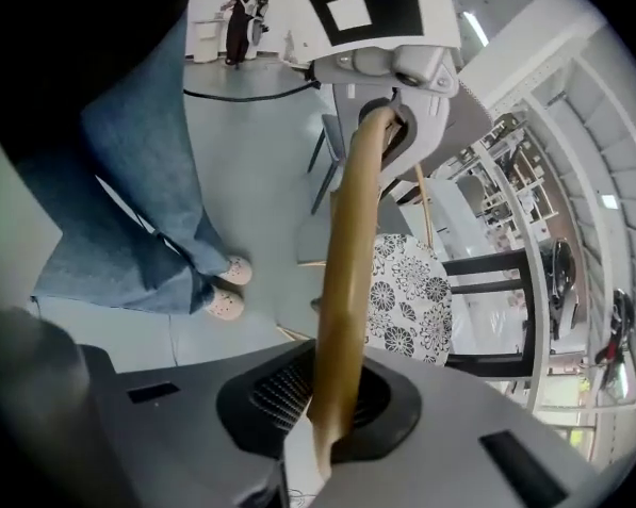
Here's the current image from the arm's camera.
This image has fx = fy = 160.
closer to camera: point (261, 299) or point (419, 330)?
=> point (419, 330)
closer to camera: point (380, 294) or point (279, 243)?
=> point (380, 294)
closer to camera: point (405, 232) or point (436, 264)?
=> point (436, 264)
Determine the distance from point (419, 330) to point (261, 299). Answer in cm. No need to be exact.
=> 69 cm
